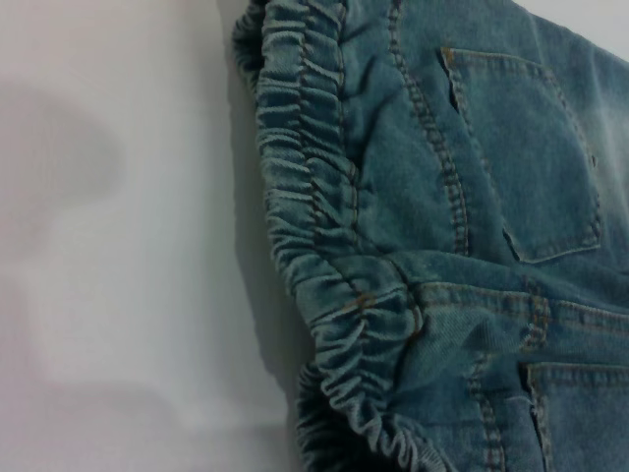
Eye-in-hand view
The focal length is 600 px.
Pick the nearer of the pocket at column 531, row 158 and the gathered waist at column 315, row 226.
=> The gathered waist
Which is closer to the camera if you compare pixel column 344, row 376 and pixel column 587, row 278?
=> Pixel column 344, row 376
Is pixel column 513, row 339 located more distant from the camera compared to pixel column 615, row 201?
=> No
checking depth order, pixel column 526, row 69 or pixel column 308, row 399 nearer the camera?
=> Pixel column 308, row 399
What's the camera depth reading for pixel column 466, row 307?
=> 25.3 centimeters
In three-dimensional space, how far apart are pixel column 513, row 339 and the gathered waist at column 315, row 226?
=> 10.5 centimeters
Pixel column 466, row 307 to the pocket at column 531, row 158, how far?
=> 14.1 centimeters
